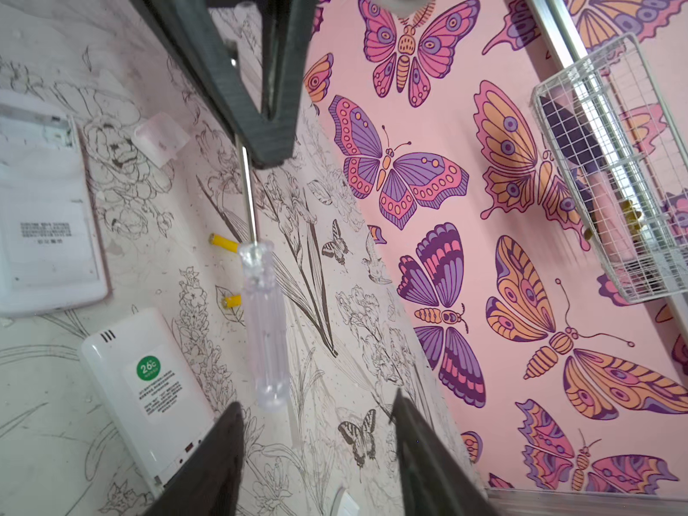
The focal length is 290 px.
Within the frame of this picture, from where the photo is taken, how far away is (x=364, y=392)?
1.397 feet

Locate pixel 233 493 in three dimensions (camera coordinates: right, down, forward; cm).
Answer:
(-3.2, 6.2, 8.1)

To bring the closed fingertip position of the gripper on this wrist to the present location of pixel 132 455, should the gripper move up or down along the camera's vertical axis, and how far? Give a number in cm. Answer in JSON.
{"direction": "down", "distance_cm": 7.7}

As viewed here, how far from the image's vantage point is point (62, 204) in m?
0.18

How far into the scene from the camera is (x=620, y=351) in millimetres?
549

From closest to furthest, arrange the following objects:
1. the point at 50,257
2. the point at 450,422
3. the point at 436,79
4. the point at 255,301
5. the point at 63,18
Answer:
the point at 255,301 → the point at 50,257 → the point at 63,18 → the point at 436,79 → the point at 450,422

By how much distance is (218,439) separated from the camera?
7.4 centimetres

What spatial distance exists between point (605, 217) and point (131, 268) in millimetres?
504

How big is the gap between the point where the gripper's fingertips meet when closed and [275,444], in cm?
22.7

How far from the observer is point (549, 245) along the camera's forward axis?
552mm

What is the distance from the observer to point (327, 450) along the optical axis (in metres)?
0.33

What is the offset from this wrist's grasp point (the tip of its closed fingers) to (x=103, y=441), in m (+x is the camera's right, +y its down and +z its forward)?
(-0.146, 0.063, 0.082)

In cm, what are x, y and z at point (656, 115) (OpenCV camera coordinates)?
(45.2, -19.5, 46.1)

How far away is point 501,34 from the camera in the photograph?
0.51 metres

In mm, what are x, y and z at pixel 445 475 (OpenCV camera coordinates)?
(22, 44, 67)

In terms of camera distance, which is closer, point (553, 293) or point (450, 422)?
point (553, 293)

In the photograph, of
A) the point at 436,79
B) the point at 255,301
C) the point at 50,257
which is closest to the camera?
the point at 255,301

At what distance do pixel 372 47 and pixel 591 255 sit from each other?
1.772ft

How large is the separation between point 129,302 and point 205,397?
0.09 meters

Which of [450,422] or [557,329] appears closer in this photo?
[557,329]

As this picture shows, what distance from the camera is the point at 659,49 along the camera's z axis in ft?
1.47

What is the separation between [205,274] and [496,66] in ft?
1.87

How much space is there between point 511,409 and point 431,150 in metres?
0.53

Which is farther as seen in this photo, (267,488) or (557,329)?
(557,329)

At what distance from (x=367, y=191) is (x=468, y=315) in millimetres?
327

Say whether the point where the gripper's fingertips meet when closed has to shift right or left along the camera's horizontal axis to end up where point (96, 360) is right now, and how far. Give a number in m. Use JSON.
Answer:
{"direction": "left", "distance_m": 0.150}

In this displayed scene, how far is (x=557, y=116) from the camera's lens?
1.188 ft
